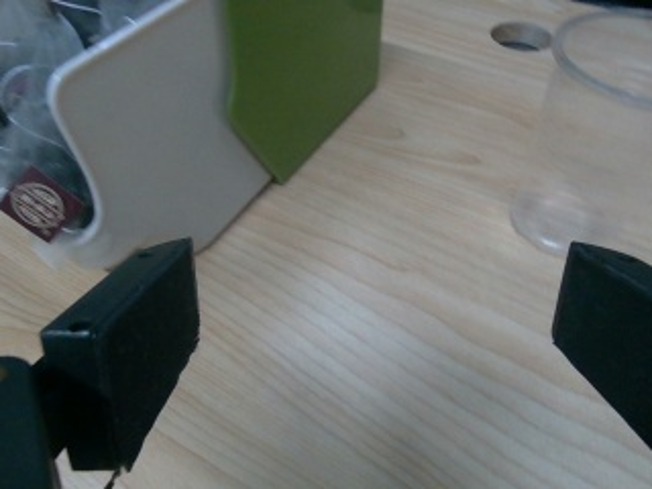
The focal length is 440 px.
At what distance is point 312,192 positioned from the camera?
0.825ft

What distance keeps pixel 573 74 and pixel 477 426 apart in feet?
0.435

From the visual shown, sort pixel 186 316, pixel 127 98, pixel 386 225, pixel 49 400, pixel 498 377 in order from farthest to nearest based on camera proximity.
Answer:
pixel 386 225
pixel 498 377
pixel 127 98
pixel 186 316
pixel 49 400

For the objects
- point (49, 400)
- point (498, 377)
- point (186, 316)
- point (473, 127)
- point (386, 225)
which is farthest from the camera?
point (473, 127)

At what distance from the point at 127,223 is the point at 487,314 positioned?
0.519 feet

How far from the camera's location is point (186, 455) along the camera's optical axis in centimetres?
16.7

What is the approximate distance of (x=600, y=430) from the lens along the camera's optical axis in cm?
16.7

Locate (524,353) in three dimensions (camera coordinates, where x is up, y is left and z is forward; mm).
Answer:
(-47, -85, 188)

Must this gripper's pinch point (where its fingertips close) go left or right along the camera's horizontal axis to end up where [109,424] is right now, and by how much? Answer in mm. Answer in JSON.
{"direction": "left", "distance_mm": 42}

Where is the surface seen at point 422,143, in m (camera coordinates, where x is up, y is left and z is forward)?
(0.063, -0.060, 0.275)

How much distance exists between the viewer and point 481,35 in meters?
0.360

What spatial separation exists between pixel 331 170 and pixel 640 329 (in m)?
0.205

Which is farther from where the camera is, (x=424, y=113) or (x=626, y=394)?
(x=424, y=113)

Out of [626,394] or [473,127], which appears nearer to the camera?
[626,394]

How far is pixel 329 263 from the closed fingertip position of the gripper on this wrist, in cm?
10.8

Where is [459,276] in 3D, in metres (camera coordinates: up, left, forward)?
(-0.015, -0.065, 0.213)

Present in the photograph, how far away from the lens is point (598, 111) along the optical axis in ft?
0.495

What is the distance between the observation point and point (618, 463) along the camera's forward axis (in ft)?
0.526

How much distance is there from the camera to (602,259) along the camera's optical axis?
0.264 feet

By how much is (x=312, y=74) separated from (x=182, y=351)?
184 millimetres

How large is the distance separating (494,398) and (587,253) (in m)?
0.113

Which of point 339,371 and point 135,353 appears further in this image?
point 339,371

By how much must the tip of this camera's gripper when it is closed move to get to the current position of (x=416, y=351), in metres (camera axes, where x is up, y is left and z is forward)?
(-0.040, -0.029, 0.078)

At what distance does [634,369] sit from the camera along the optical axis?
7.3 cm

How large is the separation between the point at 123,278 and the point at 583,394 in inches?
7.08

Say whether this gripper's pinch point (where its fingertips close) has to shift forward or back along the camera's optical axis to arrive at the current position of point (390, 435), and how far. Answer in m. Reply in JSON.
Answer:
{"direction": "forward", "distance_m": 0.057}

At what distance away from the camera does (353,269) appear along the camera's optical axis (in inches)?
8.56
